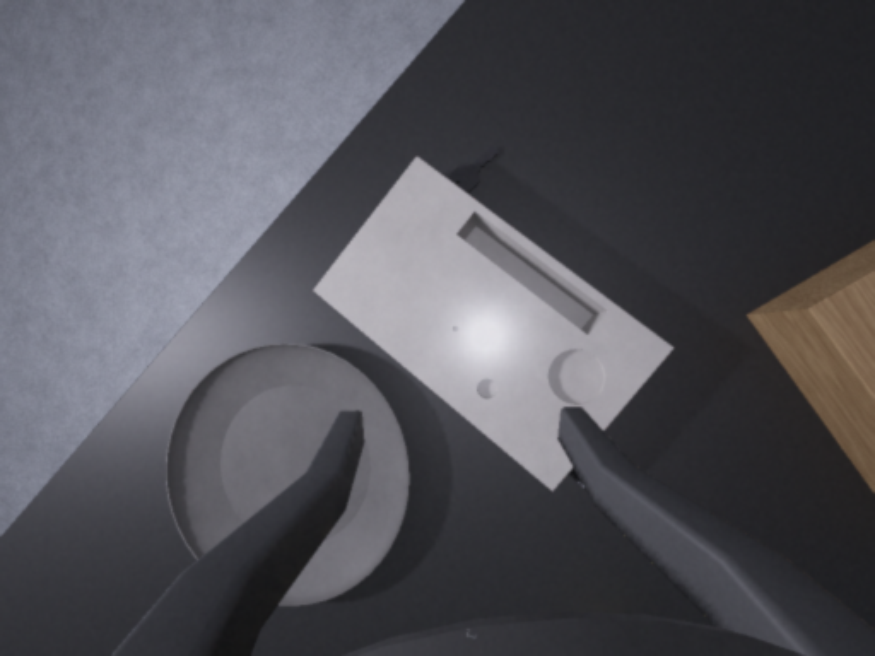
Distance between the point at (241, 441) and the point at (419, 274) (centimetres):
20cm
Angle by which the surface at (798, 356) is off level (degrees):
90°
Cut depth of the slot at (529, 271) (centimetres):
4cm
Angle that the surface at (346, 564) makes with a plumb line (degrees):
65°
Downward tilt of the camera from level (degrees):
82°
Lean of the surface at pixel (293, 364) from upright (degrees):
68°
